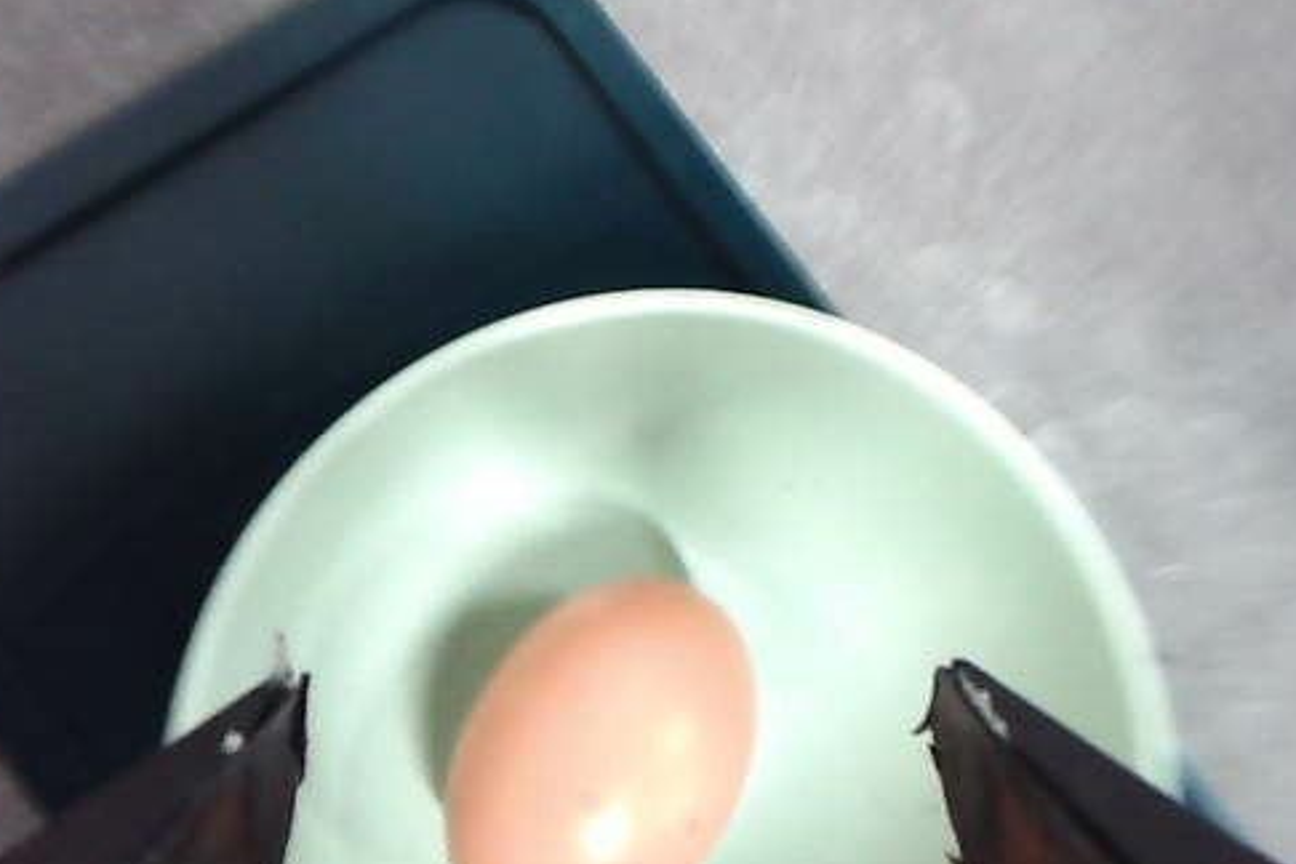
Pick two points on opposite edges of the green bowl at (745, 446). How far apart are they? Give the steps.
True size ≈ 13.9 cm
Edge pixels: (182, 672), (1158, 672)
Apparent size = 1158 - 182 = 976 px
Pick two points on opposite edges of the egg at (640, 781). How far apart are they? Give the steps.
True size ≈ 4.6 cm
Edge pixels: (479, 701), (727, 825)
Apparent size = sqrt((727 - 479)^2 + (825 - 701)^2) = 277 px
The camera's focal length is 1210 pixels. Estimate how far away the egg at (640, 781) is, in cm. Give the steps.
Distance from the camera = focal length * true size / apparent size = 1210 * 4.6 / 277 = 20.1 cm
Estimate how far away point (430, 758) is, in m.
0.214
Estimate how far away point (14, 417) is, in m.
0.216
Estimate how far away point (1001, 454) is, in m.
0.182
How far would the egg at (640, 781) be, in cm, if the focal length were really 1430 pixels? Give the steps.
Distance from the camera = focal length * true size / apparent size = 1430 * 4.6 / 277 = 23.7 cm
